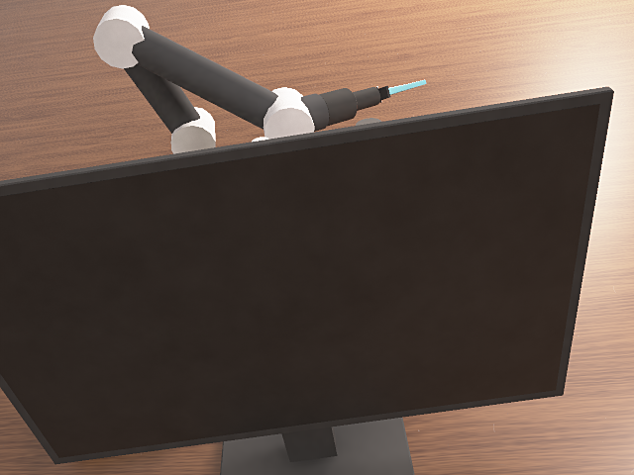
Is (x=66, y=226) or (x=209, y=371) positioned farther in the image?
(x=209, y=371)

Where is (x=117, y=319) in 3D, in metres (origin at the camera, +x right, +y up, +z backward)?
(-0.176, -0.072, -0.512)

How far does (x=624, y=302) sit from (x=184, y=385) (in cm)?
60.7

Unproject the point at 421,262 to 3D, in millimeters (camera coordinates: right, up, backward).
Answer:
(89, -21, -494)

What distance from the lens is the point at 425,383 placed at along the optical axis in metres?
0.587

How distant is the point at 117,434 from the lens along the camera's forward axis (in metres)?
0.607

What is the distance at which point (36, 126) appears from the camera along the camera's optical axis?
165.4cm

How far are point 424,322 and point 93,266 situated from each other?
293 millimetres

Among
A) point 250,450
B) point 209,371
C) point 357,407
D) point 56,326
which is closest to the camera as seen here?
point 56,326

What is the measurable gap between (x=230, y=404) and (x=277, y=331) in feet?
0.371

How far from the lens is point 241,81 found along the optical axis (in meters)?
1.028

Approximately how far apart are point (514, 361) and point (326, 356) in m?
0.187

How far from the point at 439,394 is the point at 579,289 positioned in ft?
0.575

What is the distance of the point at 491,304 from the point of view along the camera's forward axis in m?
0.527

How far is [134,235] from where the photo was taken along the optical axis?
0.461 m

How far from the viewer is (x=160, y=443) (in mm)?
620

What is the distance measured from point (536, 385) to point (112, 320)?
16.61 inches

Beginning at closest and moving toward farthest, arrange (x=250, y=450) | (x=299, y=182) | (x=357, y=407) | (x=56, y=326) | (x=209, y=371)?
(x=299, y=182) < (x=56, y=326) < (x=209, y=371) < (x=357, y=407) < (x=250, y=450)

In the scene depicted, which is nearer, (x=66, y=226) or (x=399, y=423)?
(x=66, y=226)

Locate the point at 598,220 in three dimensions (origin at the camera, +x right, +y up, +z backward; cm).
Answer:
(46.4, 2.9, -95.9)

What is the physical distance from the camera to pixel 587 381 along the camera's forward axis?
71.3 centimetres

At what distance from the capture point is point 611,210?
3.200 ft
